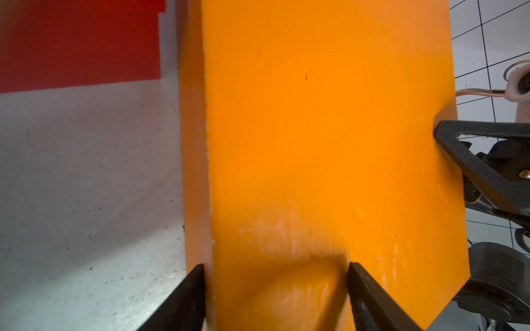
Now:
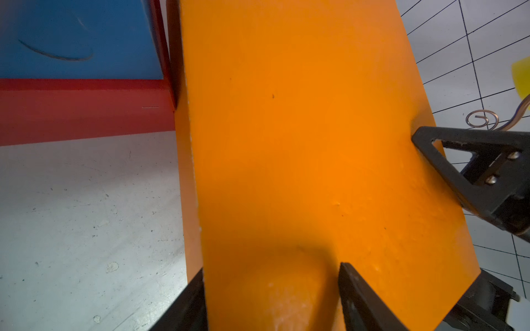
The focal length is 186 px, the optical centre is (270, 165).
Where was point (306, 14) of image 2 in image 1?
out of view
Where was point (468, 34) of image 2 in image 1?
out of view
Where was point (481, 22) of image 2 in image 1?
out of view
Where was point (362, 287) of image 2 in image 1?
on the gripper
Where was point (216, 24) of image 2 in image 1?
out of view
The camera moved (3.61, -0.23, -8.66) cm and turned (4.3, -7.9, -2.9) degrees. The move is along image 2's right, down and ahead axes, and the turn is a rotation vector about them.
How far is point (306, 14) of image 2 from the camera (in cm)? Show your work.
Match in image 1: out of view, so can't triangulate
Estimated depth ≈ 12.4 cm
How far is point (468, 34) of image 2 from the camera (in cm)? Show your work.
Match in image 1: out of view, so can't triangulate
Estimated depth ≈ 44.3 cm
